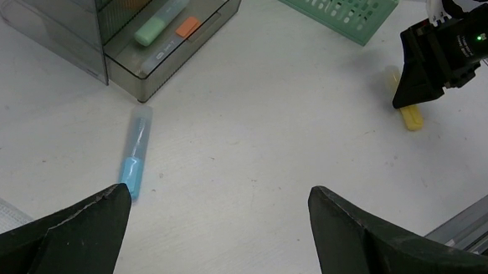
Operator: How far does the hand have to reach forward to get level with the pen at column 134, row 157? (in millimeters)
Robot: 147
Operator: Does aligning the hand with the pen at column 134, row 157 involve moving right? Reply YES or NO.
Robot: NO
